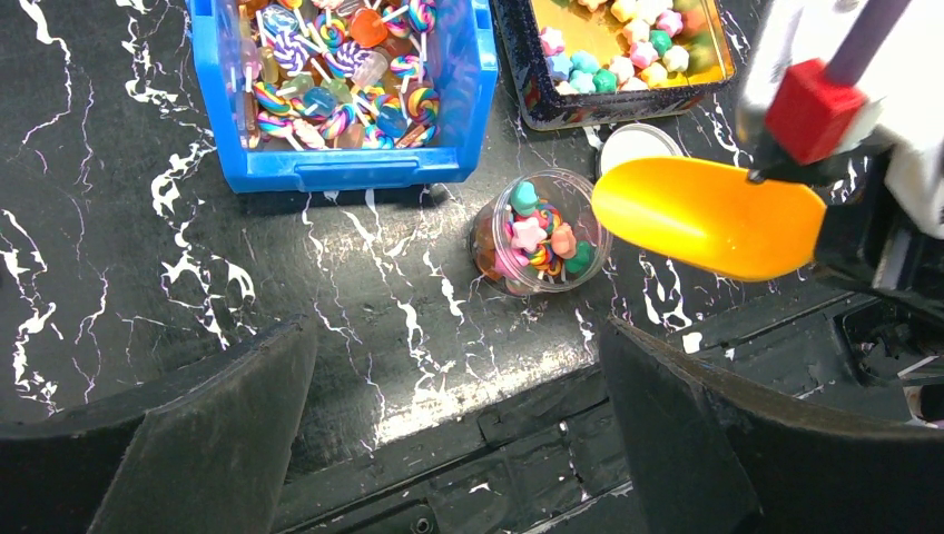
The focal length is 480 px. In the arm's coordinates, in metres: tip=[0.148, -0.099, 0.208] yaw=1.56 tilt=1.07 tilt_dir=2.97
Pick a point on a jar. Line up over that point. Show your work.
Jar: pixel (522, 272)
Going straight down, the gripper lands at: (381, 341)
Error right in the image ≈ 0.083 m
Error up in the image ≈ 0.044 m
Image right, in the arm's axes = (cos(yaw), sin(yaw)) = (cos(1.56), sin(1.56)) = (0.011, 1.000)
Image up, in the arm's axes = (-sin(yaw), cos(yaw)) = (-1.000, 0.011)
Move = error right × image right + error up × image up = 0.083 × (0.011, 1.000) + 0.044 × (-1.000, 0.011) = (-0.043, 0.083) m
Goal = tip + move = (0.148, -0.099) + (-0.043, 0.083) = (0.105, -0.016) m
Distance to move = √((-0.043)² + 0.083²) = 0.093 m
Lined up before moving (within 0.02 m)? 0.093 ≥ 0.02, so no
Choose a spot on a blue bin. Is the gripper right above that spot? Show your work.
Blue bin: pixel (460, 43)
Going straight down, the gripper lands at: (381, 341)
Error right in the image ≈ 0.030 m
Error up in the image ≈ 0.173 m
Image right, in the arm's axes = (cos(yaw), sin(yaw)) = (cos(1.56), sin(1.56)) = (0.011, 1.000)
Image up, in the arm's axes = (-sin(yaw), cos(yaw)) = (-1.000, 0.011)
Move = error right × image right + error up × image up = 0.030 × (0.011, 1.000) + 0.173 × (-1.000, 0.011) = (-0.173, 0.032) m
Goal = tip + move = (0.148, -0.099) + (-0.173, 0.032) = (-0.025, -0.067) m
Distance to move = √((-0.173)² + 0.032²) = 0.176 m
Lined up (within 0.02 m)? 0.176 ≥ 0.02, so no
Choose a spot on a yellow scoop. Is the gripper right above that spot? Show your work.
Yellow scoop: pixel (679, 205)
Going straight down, the gripper lands at: (381, 341)
Error right in the image ≈ 0.159 m
Error up in the image ≈ 0.079 m
Image right, in the arm's axes = (cos(yaw), sin(yaw)) = (cos(1.56), sin(1.56)) = (0.011, 1.000)
Image up, in the arm's axes = (-sin(yaw), cos(yaw)) = (-1.000, 0.011)
Move = error right × image right + error up × image up = 0.159 × (0.011, 1.000) + 0.079 × (-1.000, 0.011) = (-0.077, 0.160) m
Goal = tip + move = (0.148, -0.099) + (-0.077, 0.160) = (0.071, 0.061) m
Distance to move = √((-0.077)² + 0.160²) = 0.178 m
Lined up (within 0.02 m)? 0.178 ≥ 0.02, so no
